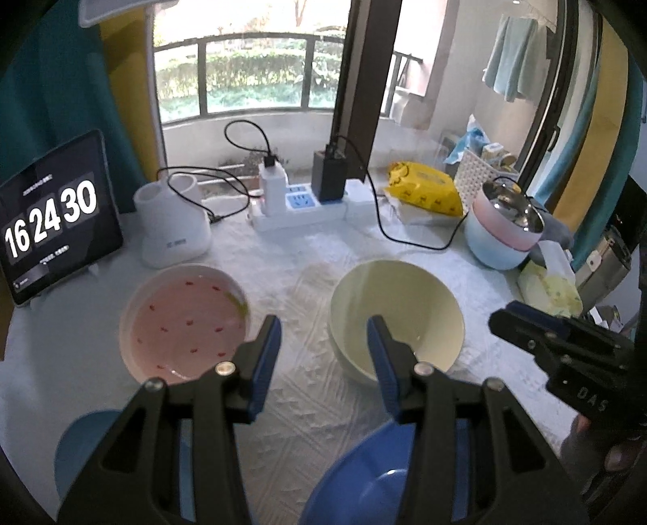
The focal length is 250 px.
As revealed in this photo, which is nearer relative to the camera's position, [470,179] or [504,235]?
[504,235]

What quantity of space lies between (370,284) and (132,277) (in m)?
0.28

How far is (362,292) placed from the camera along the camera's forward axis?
223 mm

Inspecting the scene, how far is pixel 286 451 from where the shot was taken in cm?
15.7

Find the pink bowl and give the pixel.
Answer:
(184, 321)

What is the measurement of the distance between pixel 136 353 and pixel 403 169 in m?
0.42

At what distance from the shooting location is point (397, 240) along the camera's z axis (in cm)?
33.9

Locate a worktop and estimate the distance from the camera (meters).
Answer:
(307, 250), 0.313 meters

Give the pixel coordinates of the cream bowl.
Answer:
[398,315]

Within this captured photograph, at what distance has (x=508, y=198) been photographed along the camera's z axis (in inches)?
11.48

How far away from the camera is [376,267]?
22.0cm

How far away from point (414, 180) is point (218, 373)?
0.37 metres

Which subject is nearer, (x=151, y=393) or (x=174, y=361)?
(x=151, y=393)

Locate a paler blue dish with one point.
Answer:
[81,448]

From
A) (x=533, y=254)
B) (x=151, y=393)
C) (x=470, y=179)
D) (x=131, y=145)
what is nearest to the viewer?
(x=151, y=393)

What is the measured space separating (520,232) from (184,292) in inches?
15.39

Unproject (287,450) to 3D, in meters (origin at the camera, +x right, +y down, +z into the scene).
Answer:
(-0.028, 0.154, 0.157)

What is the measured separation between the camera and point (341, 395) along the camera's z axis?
196mm

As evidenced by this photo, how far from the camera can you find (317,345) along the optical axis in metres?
0.23

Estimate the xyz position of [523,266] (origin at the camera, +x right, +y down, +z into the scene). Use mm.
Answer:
(335, 9, 312)

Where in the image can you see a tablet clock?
(53, 218)

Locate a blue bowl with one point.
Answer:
(364, 481)

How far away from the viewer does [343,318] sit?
0.21 metres
